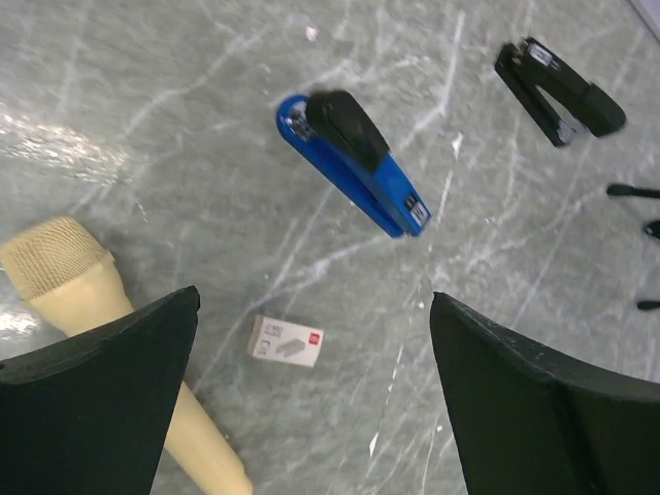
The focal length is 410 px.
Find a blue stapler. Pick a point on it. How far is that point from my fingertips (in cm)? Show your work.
Where the fingertips would meet: at (312, 298), depth ≈ 14.9 cm
Blue stapler: at (324, 124), depth ≈ 26.0 cm
Forward = object depth - fingertip depth = 26.0 - 14.9 = 11.1 cm
Right of the fingertips ≈ 0.3 cm
Down from the fingertips ≈ -9.9 cm
Distance = sqrt(forward^2 + right^2 + down^2) = sqrt(11.1^2 + 0.3^2 + (-9.9)^2) = 14.9 cm
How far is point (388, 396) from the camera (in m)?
0.386
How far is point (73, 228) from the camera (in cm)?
21.5
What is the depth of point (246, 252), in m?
0.300
